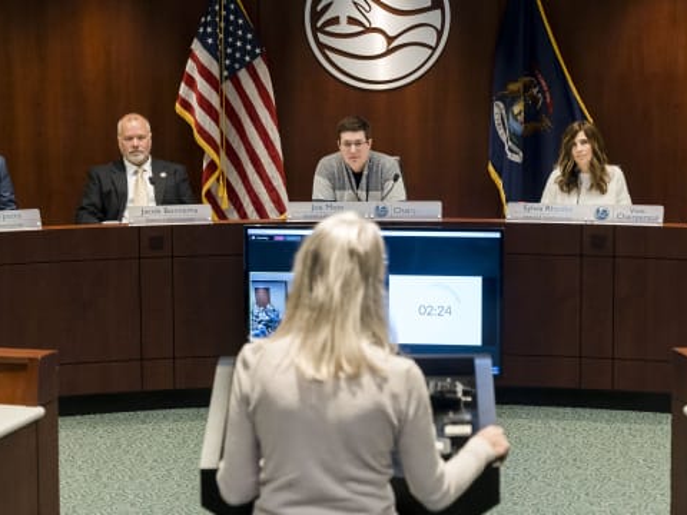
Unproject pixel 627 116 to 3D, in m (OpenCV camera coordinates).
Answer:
(1.99, -0.99, 8.63)

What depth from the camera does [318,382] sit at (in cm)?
241

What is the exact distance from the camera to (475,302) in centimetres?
551

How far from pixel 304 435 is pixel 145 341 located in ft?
13.7

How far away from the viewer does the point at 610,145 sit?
8674 mm

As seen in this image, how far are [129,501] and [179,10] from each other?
4445 mm

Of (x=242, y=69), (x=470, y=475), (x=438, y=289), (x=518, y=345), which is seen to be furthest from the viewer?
(x=242, y=69)

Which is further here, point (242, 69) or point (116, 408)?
point (242, 69)

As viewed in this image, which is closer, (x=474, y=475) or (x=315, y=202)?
(x=474, y=475)

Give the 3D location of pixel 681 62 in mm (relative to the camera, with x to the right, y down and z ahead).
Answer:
(2344, -1353, 8520)

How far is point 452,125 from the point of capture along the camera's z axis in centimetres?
874

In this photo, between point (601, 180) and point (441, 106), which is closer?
point (601, 180)

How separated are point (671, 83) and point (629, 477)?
398 cm

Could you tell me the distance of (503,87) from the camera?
854cm

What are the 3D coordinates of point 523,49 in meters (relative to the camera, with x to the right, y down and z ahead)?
(1.24, -1.43, 8.48)

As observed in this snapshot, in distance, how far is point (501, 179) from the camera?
8.52 metres

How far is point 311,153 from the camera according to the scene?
28.7ft

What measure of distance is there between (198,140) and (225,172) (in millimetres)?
309

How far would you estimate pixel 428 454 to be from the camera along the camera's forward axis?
2471 mm

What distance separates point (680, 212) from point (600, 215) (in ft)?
7.87

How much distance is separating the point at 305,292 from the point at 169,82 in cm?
641

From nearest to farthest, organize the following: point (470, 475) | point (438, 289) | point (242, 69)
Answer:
point (470, 475)
point (438, 289)
point (242, 69)

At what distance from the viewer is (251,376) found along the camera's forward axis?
247 centimetres
